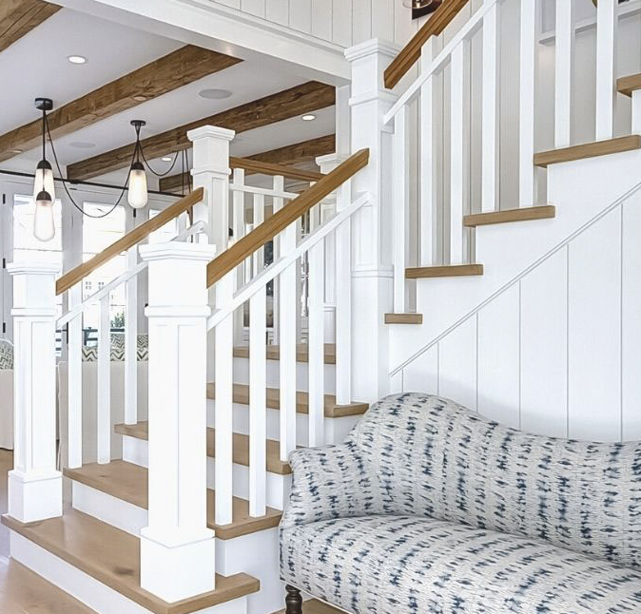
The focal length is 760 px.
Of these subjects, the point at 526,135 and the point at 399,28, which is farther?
the point at 399,28

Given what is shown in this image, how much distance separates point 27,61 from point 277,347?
107 inches

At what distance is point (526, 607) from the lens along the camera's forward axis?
1660mm

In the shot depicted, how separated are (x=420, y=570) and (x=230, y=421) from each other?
0.83 metres

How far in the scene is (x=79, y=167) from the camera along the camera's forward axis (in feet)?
27.8

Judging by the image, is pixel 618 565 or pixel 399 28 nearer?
pixel 618 565

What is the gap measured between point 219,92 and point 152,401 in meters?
3.78

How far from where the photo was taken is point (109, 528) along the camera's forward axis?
9.84 feet

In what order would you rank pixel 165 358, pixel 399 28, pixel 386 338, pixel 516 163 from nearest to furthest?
pixel 165 358, pixel 386 338, pixel 516 163, pixel 399 28

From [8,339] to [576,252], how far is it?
687 centimetres

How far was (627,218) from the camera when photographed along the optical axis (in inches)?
82.8

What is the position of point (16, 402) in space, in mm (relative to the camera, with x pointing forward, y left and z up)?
(3346, 1271, -399)

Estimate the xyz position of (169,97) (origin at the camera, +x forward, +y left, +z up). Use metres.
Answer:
(5.81, 1.13, 1.58)

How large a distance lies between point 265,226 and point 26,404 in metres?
1.41

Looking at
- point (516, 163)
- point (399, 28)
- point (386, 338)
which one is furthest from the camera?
point (399, 28)

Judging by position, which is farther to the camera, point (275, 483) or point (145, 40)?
point (145, 40)

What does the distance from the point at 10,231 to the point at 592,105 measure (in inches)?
247

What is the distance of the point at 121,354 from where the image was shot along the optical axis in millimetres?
6359

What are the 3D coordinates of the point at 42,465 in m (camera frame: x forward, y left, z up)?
(3.21, 1.11, -0.64)

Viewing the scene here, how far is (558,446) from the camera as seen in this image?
207cm

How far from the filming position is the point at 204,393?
236 centimetres

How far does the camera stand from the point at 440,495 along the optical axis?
228cm

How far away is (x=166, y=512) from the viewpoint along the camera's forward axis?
232 centimetres
